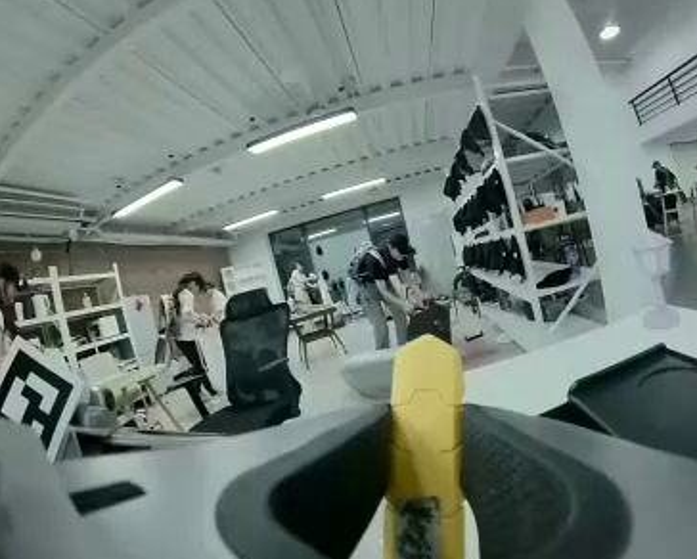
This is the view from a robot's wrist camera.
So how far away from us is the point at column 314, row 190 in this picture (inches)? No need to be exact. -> I'd say 192 in.
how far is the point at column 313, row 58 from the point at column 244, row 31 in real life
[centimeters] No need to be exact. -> It's about 69 cm.
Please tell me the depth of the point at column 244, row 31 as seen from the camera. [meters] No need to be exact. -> Depth: 1.83 m.
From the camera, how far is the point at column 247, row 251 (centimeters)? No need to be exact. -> Somewhere near 540 cm.
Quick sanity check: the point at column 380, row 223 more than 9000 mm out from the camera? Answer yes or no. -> no
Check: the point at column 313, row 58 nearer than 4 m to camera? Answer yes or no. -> yes
